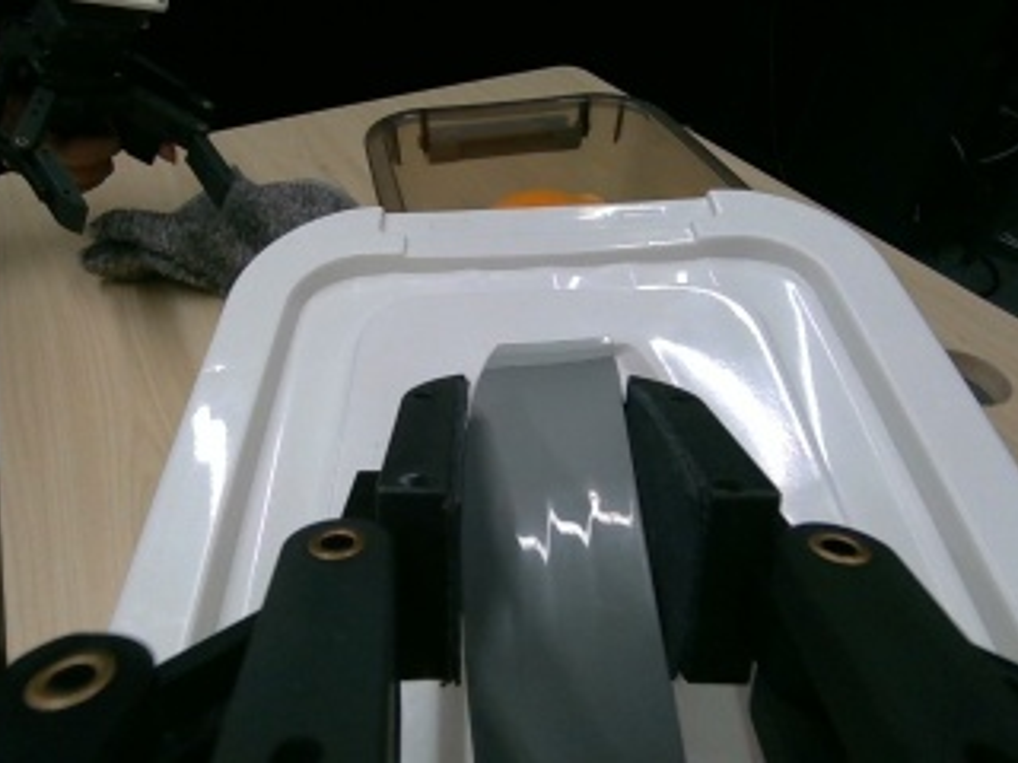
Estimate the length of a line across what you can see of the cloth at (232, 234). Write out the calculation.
Real size ~ 18.1 cm
Edge pixels: (92, 272), (353, 202)
Size in the image = sqrt((353 - 92)**2 + (272 - 202)**2) = 270 px
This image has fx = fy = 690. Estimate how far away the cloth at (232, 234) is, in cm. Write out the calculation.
Distance from the camera = focal length * real size / size in the image = 690 * 18.1 / 270 = 46.3 cm
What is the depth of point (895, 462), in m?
0.140
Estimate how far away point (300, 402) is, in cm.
15.9
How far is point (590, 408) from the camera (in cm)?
9.2
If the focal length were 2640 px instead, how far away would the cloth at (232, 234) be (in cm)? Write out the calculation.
Distance from the camera = focal length * real size / size in the image = 2640 * 18.1 / 270 = 177.0 cm
